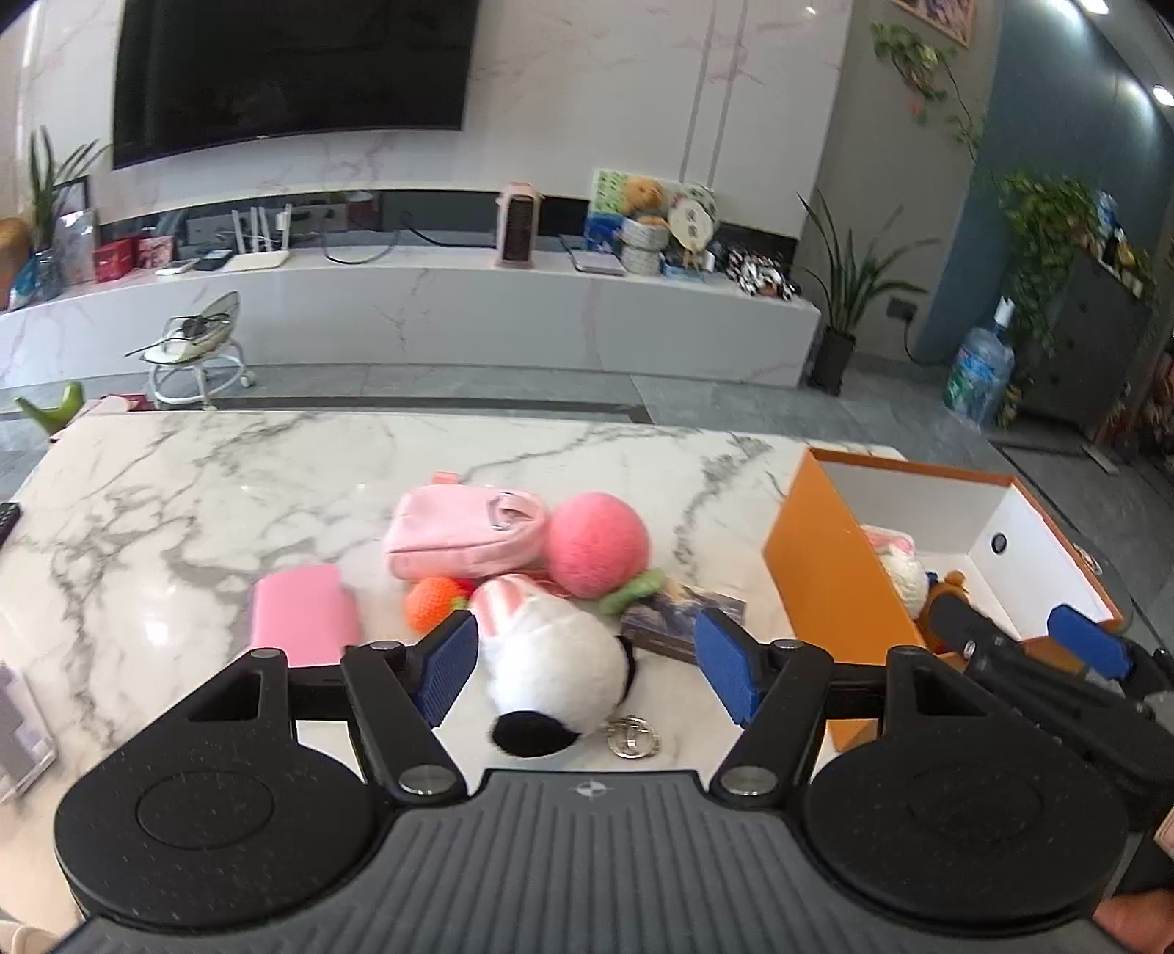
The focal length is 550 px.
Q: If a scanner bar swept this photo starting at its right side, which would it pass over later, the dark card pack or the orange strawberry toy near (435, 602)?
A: The orange strawberry toy
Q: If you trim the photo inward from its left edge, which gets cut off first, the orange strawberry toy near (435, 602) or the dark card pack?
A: The orange strawberry toy
